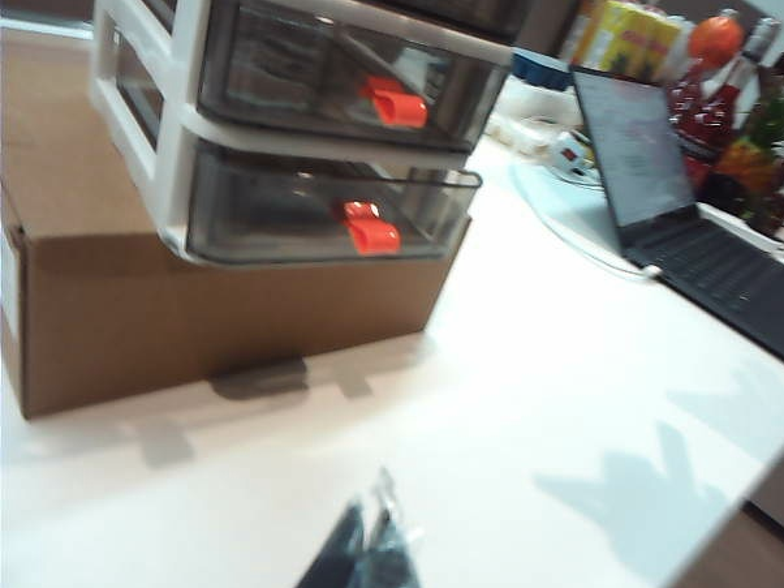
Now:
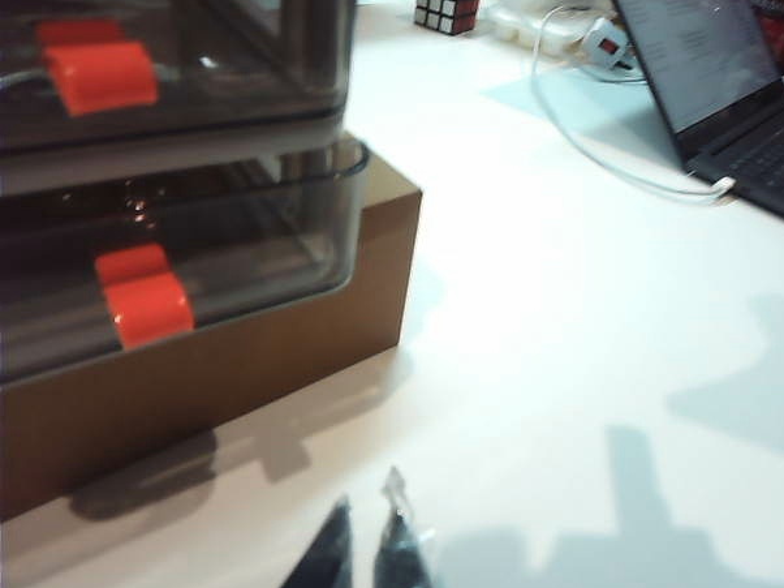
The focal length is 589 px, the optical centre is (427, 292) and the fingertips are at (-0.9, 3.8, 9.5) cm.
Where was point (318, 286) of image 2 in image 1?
[434, 253]
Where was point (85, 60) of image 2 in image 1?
[400, 100]
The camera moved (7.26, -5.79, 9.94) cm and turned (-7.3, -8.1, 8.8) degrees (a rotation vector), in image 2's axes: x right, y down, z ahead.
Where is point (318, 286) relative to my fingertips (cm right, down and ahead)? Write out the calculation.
Same point in image 1: (434, 253)
Lens distortion: small
Corrected for the turn = (434, 253) rotated by (7.3, 8.1, -8.8) degrees = (506, 169)
Disparity in x = 506 - 318 = 188 px
Pixels from centre = 506 - 427 = 79 px
Depth = (focal length * move right - pixels from centre * move ahead) / disparity = (589 * 7.26 - 79 * 9.94) / 188 = (4276.14 - 785.26) / 188 = 3490.88 / 188 = 18.6 cm
Right of the camera = (x - centre x) * depth / focal length = (318 - 427) * 18.6 / 589 = -3.4 cm
Down from the camera = (y - centre y) * depth / focal length = (286 - 292) * 18.6 / 589 = -0.2 cm
Offset = (right, down, depth) - fingertips = (-3.4, -0.2, 18.6) - (-0.9, 3.8, 9.5) = (-2.5, -4.0, 9.1) cm
Between the fingers? no
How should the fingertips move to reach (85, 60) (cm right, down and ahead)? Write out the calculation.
Same point in image 1: (400, 100)
Lens distortion: small
Corrected for the turn = (400, 100) rotated by (7.3, 8.1, -8.8) degrees = (447, 13)
Disparity in x = 447 - 85 = 362 px
Pixels from centre = 447 - 427 = 20 px
Depth = (focal length * move right - pixels from centre * move ahead) / disparity = (589 * 7.26 - 20 * 9.94) / 362 = (4276.14 - 198.8) / 362 = 4077.34 / 362 = 11.3 cm
Right of the camera = (x - centre x) * depth / focal length = (85 - 427) * 11.3 / 589 = -6.6 cm
Down from the camera = (y - centre y) * depth / focal length = (60 - 292) * 11.3 / 589 = -4.5 cm
Offset = (right, down, depth) - fingertips = (-6.6, -4.5, 11.3) - (-0.9, 3.8, 9.5) = (-5.7, -8.3, 1.8) cm
Between the fingers? no
